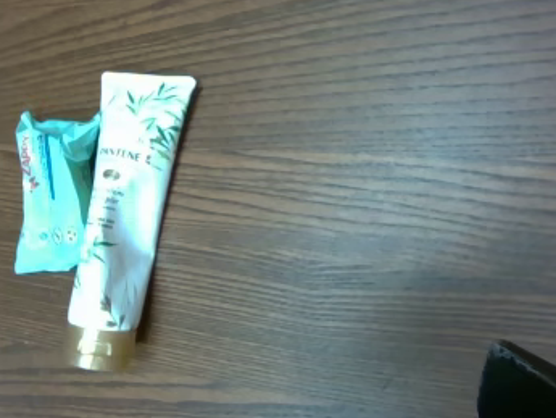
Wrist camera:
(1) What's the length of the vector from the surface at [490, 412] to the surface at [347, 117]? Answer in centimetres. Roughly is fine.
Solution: roughly 28cm
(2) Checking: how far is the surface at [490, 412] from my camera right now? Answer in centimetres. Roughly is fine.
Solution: roughly 10cm
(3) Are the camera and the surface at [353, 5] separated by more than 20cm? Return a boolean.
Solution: true
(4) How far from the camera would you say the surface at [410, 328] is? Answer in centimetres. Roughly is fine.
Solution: roughly 34cm
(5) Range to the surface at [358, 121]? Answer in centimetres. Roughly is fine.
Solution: roughly 36cm
